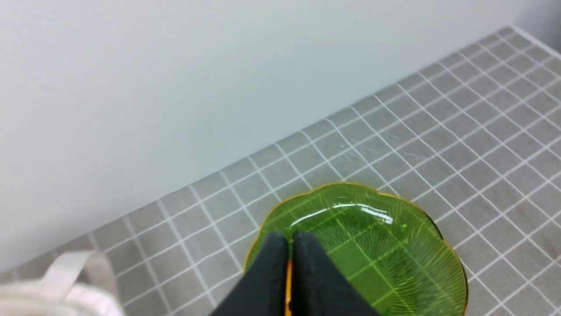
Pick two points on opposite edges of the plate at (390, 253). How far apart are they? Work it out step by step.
Actual size ≈ 24.0 cm
Edge pixels: (269, 214), (466, 281)
Size in pixels = √((466 − 269)² + (281 − 214)²) = 208 px
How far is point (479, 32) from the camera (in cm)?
72.4
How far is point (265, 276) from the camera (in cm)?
8.8
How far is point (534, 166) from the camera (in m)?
0.58
